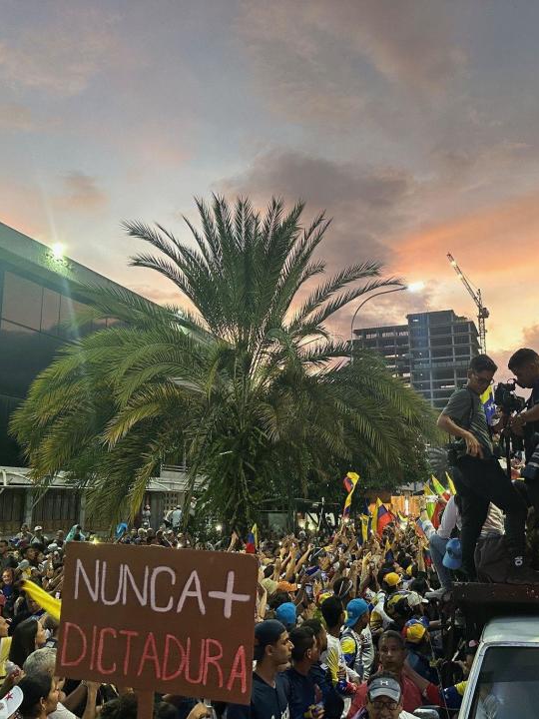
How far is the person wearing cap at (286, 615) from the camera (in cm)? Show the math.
Edges: (290, 601), (290, 630)
True size ≈ 22.2 cm
Size in the image = 630 − 601 = 29 px
Focal length ≈ 680 px
Distance from the camera = focal length × true size / size in the image = 680 × 22.2 / 29 = 520.6 cm
